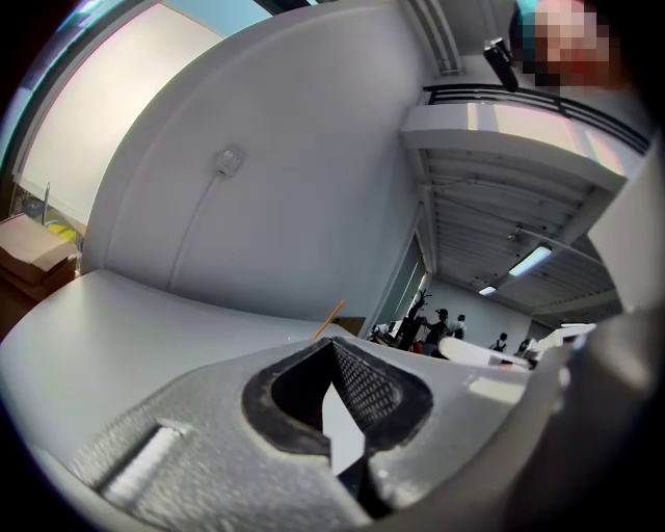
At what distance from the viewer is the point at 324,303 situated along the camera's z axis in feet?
3.63

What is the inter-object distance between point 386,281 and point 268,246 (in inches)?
59.57

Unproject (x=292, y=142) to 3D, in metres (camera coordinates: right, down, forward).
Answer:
(-0.178, -0.536, 0.580)

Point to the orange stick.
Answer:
[329,319]

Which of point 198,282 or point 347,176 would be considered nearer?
point 198,282

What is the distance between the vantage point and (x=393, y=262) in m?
1.81

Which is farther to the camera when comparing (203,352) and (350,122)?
(350,122)

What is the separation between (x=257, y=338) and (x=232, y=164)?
24.55 inches

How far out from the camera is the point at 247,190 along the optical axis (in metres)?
0.54

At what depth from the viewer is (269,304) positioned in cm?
77.7

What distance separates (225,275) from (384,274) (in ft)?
5.12

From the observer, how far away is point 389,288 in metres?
1.89

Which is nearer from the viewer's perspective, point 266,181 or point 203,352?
point 203,352

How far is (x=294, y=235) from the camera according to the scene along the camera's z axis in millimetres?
759

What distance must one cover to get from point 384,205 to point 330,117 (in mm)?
815

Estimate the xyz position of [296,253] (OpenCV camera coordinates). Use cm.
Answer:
(-18.8, -5.8, 80.0)

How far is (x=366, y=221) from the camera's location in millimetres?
1145

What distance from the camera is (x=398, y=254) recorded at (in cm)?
185.9
